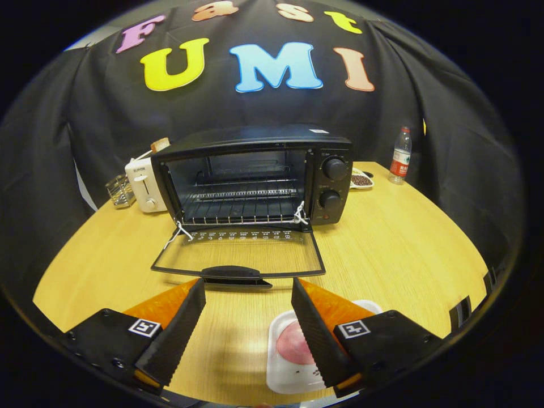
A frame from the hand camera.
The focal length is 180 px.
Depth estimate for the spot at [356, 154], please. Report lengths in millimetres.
~759mm.
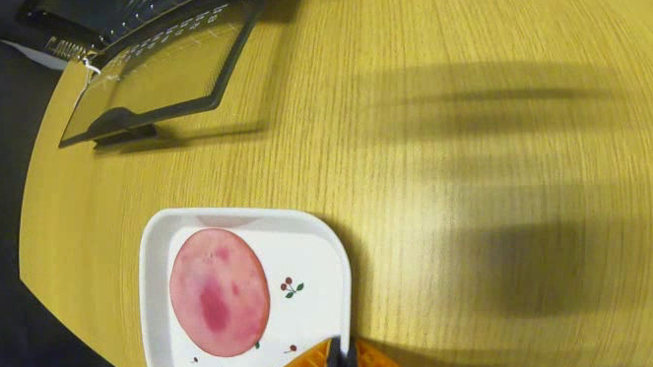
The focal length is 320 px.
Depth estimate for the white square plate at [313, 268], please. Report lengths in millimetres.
~143mm.
